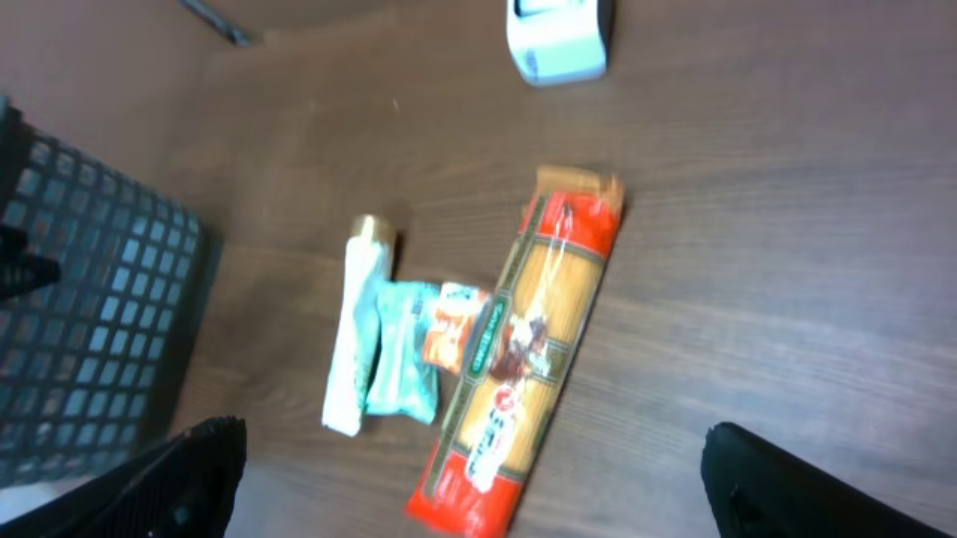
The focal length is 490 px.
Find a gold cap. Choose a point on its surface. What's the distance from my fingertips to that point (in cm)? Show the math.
Where the fingertips would meet: at (473, 445), depth ≈ 9.5 cm
Gold cap: at (374, 229), depth ≈ 49.5 cm
Ahead = object depth - fingertip depth = 49.5 - 9.5 = 40.0 cm
Right of the fingertips ≈ -10.1 cm
Down from the fingertips ≈ -7.3 cm
Distance = √(ahead² + right² + down²) = √(40.0² + (-10.1)² + (-7.3)²) = 41.9 cm
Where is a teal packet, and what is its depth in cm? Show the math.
Location: (404, 393)
Edges: (402, 412), (403, 282)
Size in pixels = √((403 - 402)² + (412 - 282)²) = 130 px
Physical size ≈ 12.5 cm
Distance = focal length × physical size / size in pixels = 490 × 12.5 / 130 = 47.1 cm
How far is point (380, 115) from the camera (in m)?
0.619
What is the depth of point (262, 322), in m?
0.609
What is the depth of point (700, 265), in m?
0.369
